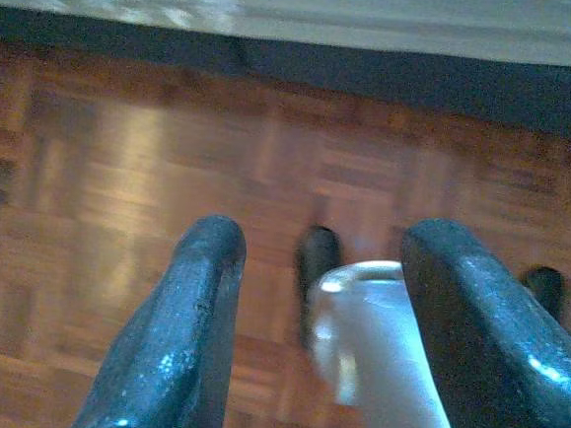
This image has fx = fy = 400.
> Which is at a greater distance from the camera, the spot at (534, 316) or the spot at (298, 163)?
the spot at (298, 163)
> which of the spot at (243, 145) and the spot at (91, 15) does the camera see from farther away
the spot at (243, 145)
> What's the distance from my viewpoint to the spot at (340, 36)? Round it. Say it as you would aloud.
forty centimetres
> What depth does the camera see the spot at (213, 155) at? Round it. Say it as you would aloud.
sixty-seven centimetres
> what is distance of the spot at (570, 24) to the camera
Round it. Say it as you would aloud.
thirty-two centimetres
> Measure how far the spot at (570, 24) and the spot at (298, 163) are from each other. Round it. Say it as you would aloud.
forty-one centimetres
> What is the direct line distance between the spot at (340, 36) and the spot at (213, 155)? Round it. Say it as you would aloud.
thirty-three centimetres
